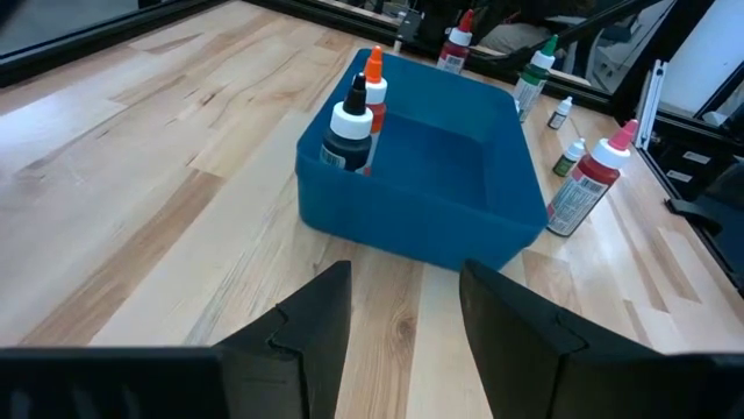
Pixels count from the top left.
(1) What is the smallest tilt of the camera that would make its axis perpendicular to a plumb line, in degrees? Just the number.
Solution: 40
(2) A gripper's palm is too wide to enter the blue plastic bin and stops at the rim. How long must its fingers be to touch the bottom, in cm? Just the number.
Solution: 6.6
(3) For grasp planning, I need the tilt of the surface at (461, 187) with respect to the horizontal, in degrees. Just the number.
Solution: 1
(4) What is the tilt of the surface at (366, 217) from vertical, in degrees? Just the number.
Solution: 7
